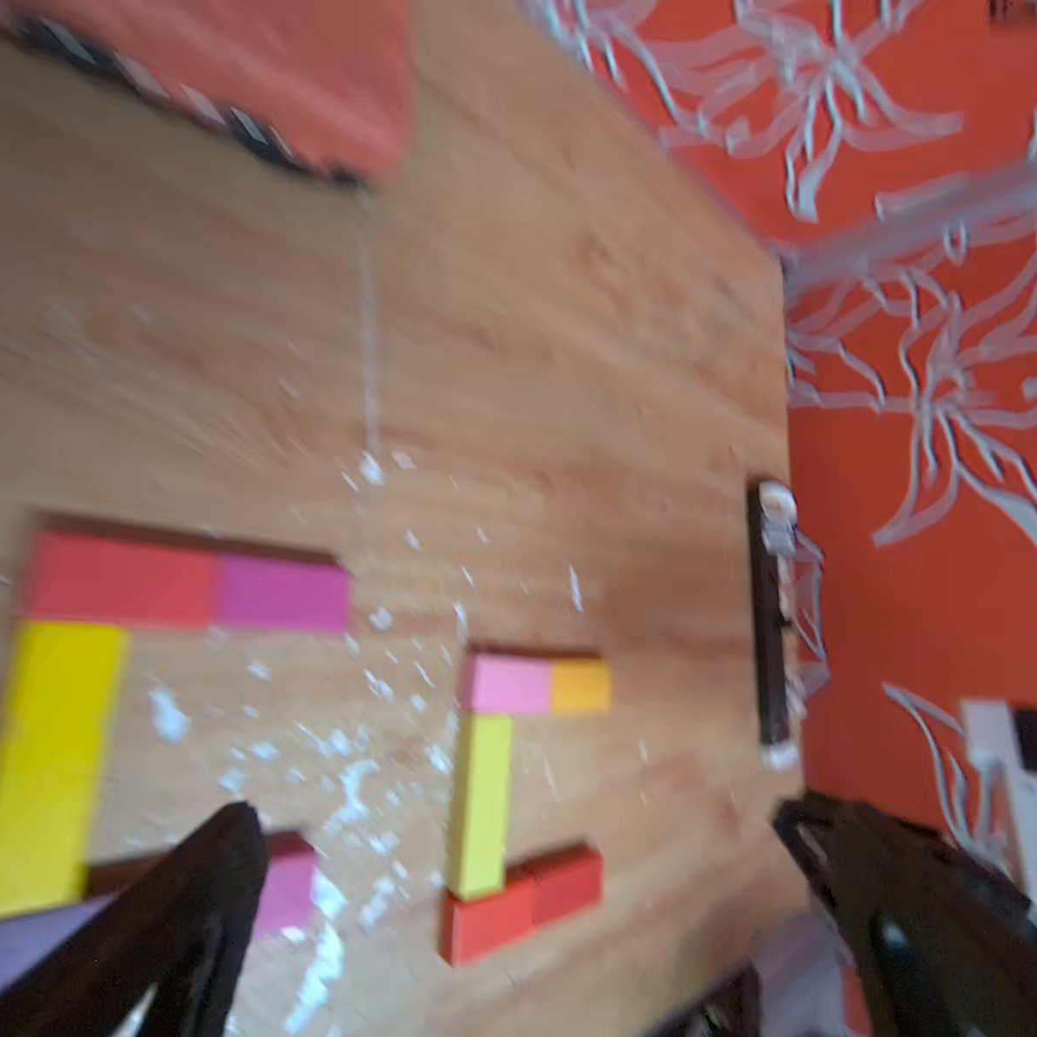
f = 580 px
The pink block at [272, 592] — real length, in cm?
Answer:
5.7 centimetres
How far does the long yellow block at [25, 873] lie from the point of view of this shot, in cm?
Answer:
19.6 centimetres
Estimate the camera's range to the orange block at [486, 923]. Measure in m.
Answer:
0.321 metres
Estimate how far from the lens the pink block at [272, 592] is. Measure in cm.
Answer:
26.1 centimetres
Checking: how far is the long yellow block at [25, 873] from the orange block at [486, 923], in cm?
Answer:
21.5 centimetres
